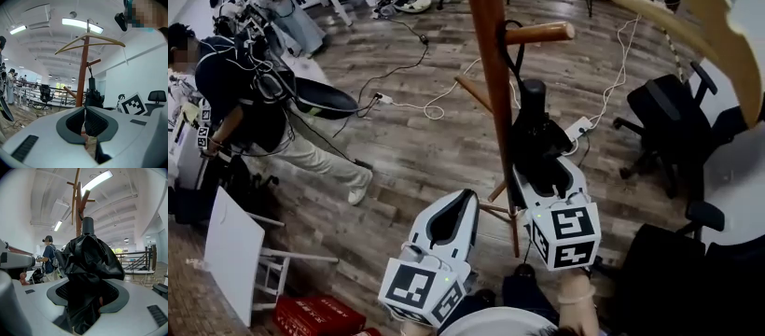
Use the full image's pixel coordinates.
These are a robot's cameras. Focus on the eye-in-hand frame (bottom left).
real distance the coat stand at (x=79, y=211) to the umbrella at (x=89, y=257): 17.4 centimeters
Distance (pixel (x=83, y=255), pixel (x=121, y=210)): 356.2 centimeters
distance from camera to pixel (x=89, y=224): 11.3 centimeters
